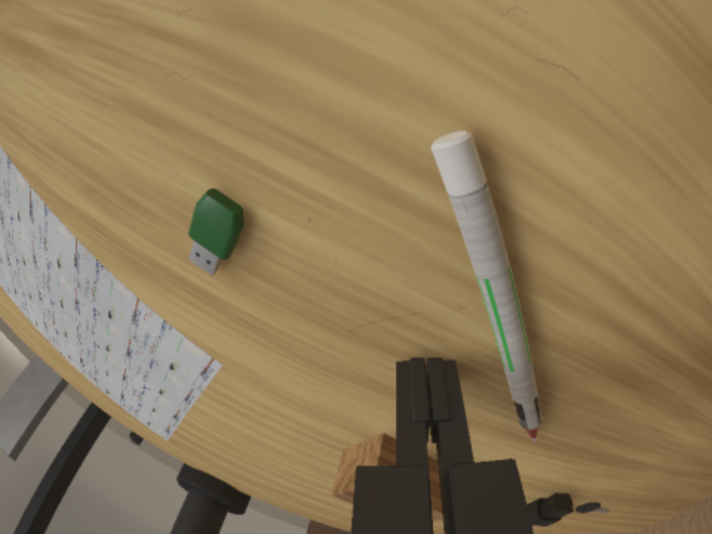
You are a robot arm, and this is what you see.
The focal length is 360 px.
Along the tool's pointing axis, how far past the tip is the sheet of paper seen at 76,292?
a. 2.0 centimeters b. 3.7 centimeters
b
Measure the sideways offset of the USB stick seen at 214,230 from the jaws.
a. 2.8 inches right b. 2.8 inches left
b
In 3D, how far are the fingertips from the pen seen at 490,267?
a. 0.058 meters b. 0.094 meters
a
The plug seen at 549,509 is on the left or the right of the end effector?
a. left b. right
b
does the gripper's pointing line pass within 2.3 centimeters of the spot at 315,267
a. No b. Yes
a
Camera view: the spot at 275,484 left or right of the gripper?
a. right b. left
b
